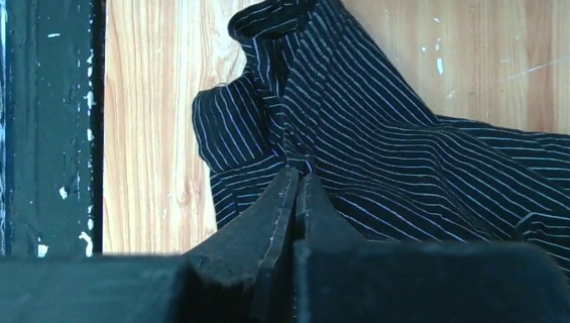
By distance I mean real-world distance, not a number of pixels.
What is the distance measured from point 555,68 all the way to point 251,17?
175 mm

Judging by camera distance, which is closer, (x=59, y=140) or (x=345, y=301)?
(x=345, y=301)

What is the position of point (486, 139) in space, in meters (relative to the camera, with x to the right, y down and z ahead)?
(0.110, -0.012, 0.228)

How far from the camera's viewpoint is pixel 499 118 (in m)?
0.233

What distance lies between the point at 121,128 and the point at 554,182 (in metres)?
0.258

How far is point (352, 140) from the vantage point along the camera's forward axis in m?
0.246

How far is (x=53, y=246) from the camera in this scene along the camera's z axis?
0.303m

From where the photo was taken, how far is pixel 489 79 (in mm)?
233

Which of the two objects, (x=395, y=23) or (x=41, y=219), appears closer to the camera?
(x=395, y=23)

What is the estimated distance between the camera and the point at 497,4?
229mm

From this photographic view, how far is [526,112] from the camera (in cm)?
22.9

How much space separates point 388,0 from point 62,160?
0.234 m

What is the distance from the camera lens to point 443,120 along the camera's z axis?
0.238 m

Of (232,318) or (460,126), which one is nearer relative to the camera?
(232,318)

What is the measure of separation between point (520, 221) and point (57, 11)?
314 mm

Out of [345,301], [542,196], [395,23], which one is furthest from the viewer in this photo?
[395,23]

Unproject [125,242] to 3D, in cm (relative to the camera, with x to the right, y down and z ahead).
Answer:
(-10.2, 5.2, 29.0)

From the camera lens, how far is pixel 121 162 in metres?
0.287

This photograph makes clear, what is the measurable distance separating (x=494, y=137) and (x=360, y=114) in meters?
0.075

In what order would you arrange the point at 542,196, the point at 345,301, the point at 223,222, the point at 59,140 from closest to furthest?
the point at 345,301 → the point at 542,196 → the point at 223,222 → the point at 59,140

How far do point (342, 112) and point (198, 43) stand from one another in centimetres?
10.2

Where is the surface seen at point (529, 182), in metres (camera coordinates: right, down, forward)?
(0.129, 0.011, 0.220)

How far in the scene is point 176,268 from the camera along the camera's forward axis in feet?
0.122
